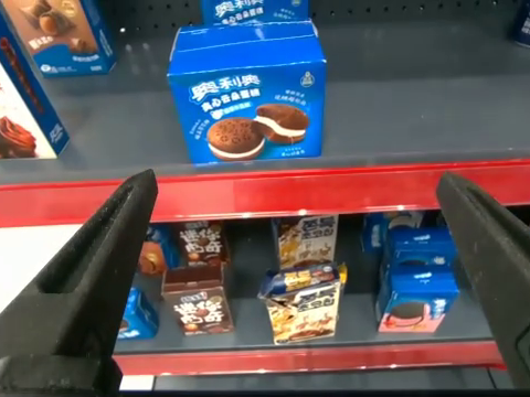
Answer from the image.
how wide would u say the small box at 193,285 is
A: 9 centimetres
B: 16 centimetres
A
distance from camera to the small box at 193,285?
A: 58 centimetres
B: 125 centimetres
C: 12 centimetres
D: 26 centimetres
A
